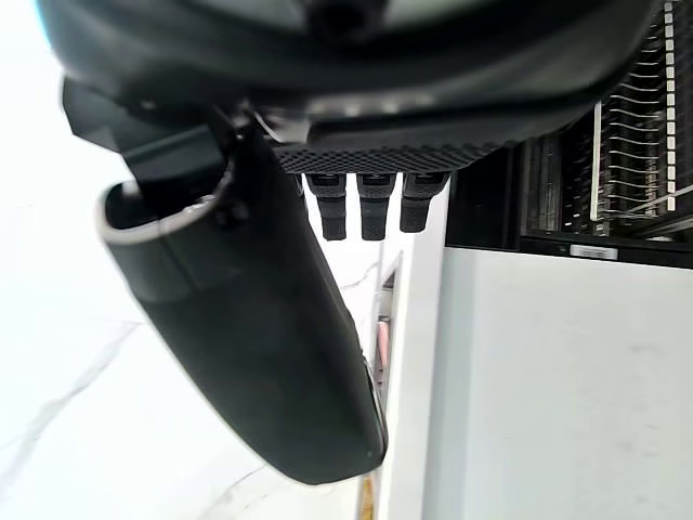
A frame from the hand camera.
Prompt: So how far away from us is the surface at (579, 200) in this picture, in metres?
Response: 0.488

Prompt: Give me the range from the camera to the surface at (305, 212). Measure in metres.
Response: 0.062

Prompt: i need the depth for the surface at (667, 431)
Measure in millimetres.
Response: 418

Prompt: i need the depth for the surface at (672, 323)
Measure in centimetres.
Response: 44.0

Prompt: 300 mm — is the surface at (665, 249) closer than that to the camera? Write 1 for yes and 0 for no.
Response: 0

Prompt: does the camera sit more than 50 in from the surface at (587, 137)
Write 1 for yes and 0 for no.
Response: 0

